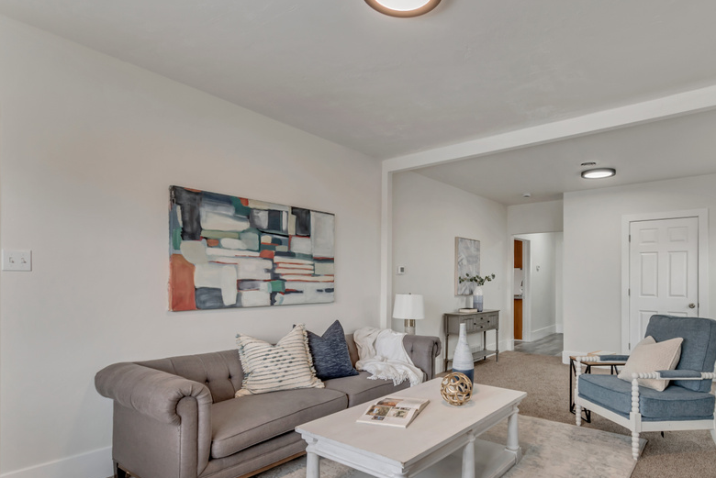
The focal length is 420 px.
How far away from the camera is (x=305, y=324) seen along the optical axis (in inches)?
145

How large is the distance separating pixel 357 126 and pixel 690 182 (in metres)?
4.17

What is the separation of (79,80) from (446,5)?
83.4 inches

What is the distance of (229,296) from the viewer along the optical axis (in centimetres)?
316

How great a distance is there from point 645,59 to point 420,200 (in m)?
3.00

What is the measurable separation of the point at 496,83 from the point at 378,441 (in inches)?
90.6

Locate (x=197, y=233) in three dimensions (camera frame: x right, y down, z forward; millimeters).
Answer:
(-1080, -27, 3039)

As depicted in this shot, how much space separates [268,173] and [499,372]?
142 inches

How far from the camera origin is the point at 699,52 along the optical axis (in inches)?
88.8

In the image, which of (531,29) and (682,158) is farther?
(682,158)

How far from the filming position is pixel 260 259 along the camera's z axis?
3.35 meters

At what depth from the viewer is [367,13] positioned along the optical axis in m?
2.16

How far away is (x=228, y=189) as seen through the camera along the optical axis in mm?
3271

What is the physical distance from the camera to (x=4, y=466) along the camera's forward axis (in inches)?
90.3

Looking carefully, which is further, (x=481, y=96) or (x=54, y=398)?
(x=481, y=96)

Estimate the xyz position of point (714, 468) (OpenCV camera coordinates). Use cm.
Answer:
(221, 142, 231)

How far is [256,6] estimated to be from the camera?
217cm

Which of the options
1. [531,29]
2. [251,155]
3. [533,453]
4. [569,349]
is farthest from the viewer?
[569,349]

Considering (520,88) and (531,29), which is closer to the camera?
(531,29)

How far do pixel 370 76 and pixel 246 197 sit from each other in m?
1.30

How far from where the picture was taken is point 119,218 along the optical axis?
9.06 feet

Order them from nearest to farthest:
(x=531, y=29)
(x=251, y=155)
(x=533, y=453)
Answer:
(x=531, y=29) → (x=533, y=453) → (x=251, y=155)

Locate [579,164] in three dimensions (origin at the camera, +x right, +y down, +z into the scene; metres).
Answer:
(2.41, -0.80, 4.42)
